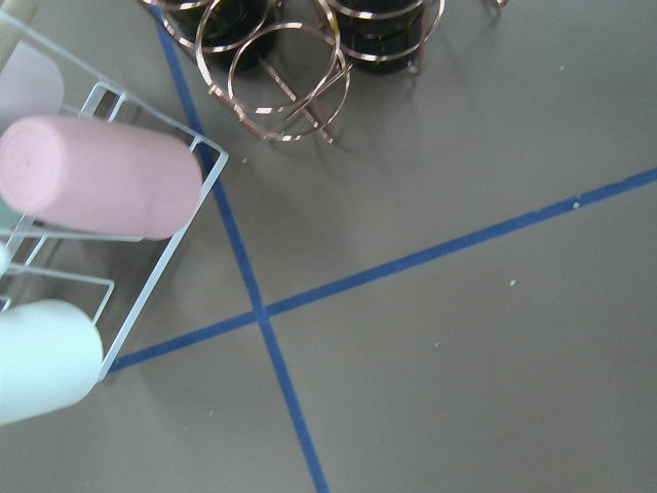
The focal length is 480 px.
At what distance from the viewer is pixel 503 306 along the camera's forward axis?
1.218 ft

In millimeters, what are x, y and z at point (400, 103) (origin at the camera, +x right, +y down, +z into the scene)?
(59, -119, 389)

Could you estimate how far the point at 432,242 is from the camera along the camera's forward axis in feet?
1.248

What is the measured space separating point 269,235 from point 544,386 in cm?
24.6

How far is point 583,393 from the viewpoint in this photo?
361 mm

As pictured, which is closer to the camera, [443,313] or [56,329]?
[56,329]

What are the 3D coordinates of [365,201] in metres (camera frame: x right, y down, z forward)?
(0.030, -0.039, 0.389)

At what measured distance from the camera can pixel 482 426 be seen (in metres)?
0.369

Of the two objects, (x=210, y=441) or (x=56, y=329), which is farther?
(x=210, y=441)

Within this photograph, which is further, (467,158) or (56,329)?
(467,158)

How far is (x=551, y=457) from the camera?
0.362 m

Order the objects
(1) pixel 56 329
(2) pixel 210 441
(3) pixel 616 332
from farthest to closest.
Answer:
1. (2) pixel 210 441
2. (3) pixel 616 332
3. (1) pixel 56 329

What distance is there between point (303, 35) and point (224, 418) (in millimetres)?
326

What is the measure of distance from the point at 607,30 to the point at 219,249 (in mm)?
356

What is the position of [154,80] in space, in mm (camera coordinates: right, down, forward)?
(-152, -147, 415)

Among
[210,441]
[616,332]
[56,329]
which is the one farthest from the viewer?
[210,441]

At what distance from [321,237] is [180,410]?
0.186 meters

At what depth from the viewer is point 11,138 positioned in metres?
0.251

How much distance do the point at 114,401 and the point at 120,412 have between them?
0.011 m

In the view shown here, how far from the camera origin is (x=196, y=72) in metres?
0.412

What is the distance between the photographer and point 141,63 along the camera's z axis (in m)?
0.418

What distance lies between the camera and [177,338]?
0.402m

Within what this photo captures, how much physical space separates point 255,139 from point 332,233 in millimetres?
104
